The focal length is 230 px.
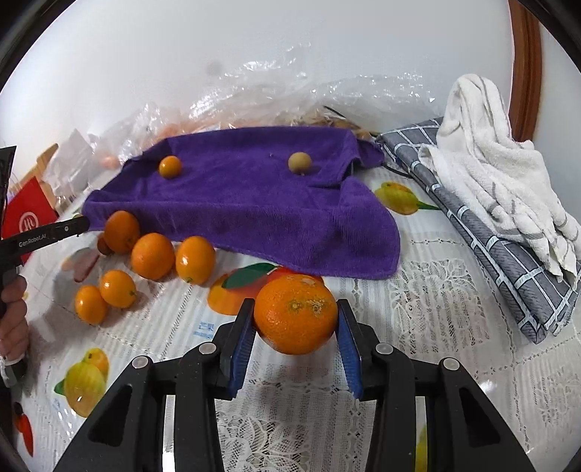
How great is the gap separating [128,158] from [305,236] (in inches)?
16.94

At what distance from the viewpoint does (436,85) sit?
0.26 metres

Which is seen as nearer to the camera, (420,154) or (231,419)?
(231,419)

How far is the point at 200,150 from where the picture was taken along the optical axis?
0.35m

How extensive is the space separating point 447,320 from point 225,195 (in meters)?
0.24

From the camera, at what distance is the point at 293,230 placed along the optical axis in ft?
0.53

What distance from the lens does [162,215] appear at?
18.8cm

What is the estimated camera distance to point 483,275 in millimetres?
143

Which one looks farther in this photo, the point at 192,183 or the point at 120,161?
the point at 120,161

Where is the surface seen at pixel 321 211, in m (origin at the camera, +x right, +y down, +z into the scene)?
(0.021, -0.017, 0.156)

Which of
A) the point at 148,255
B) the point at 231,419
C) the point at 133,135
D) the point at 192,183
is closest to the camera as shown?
the point at 231,419

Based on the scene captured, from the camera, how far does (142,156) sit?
30.0 cm

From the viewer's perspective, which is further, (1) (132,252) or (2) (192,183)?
(2) (192,183)

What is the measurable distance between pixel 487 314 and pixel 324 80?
14.70 inches

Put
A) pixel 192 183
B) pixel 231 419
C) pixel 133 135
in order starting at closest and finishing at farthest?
pixel 231 419 < pixel 192 183 < pixel 133 135

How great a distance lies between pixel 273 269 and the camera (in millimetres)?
170

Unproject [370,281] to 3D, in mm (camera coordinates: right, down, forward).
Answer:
(56, 32, 155)

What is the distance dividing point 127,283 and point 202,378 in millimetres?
133

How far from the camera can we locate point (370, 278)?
0.505 ft

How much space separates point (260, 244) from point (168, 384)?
0.12 metres

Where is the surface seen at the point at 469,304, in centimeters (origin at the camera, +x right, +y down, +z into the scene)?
(13.3, 4.9, 12.7)

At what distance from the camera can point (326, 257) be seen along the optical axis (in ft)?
0.52

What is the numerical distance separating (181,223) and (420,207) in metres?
0.24
